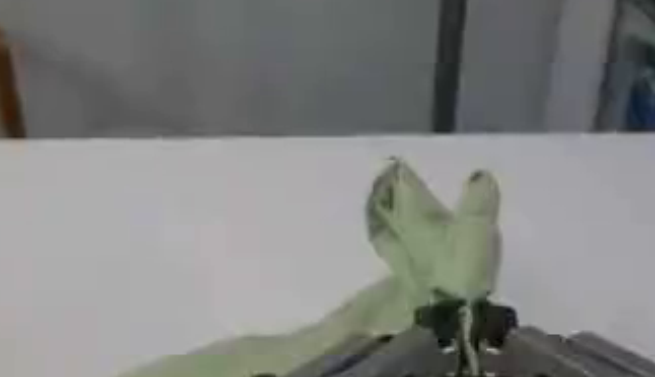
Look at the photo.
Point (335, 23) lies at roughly 1.63 metres from the camera.
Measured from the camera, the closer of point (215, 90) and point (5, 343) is point (5, 343).
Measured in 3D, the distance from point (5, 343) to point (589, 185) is 0.44 metres.
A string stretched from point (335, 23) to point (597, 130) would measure 0.67 metres.
